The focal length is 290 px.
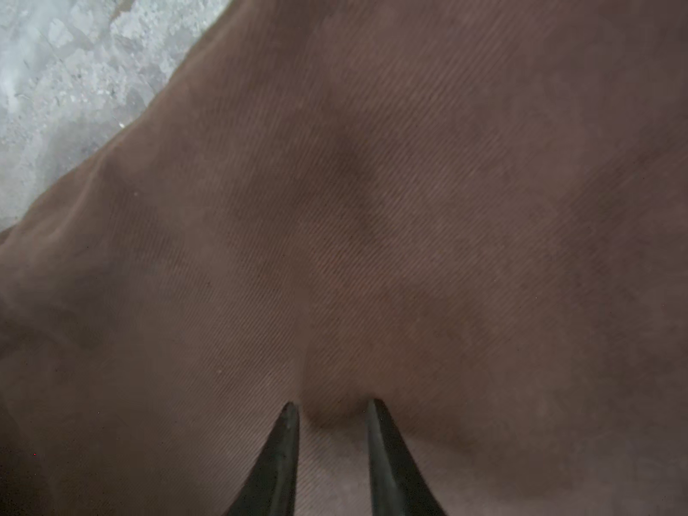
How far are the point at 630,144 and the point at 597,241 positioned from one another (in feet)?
0.075

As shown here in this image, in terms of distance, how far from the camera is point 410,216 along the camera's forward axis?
80 mm

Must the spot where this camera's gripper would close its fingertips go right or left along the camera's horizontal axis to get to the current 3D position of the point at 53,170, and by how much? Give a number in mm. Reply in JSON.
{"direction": "left", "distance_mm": 140}

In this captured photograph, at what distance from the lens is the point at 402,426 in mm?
90

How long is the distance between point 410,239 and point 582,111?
0.051 m

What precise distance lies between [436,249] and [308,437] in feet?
0.236

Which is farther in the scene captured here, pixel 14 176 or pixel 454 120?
pixel 14 176

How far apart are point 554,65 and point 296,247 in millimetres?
80

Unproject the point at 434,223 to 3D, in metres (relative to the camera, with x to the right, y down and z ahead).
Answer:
(0.024, -0.009, 0.079)

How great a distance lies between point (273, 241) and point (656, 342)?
10.7cm

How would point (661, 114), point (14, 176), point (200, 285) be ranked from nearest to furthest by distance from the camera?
point (661, 114) → point (200, 285) → point (14, 176)

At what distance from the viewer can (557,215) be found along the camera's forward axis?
0.080 meters

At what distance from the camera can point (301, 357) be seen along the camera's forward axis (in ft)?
0.316

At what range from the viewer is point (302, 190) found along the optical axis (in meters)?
0.087

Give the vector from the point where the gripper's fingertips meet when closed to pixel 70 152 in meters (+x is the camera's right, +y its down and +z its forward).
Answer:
(-0.127, -0.097, 0.039)

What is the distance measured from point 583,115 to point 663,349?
5.9 centimetres

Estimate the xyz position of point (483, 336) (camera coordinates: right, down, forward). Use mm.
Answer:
(39, 20, 83)

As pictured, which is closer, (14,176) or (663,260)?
(663,260)

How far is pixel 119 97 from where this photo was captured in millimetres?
121

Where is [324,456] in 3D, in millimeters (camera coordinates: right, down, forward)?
(-7, 61, 96)

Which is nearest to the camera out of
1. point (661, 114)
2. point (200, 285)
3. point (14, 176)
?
point (661, 114)

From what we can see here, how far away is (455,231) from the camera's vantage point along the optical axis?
3.10 inches

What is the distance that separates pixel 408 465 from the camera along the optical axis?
6.8cm

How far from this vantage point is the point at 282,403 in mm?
102

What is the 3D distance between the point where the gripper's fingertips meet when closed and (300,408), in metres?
0.010

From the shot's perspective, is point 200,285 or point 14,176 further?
point 14,176

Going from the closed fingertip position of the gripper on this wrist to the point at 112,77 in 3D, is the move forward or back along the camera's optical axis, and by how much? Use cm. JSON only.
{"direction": "forward", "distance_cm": 2.6}
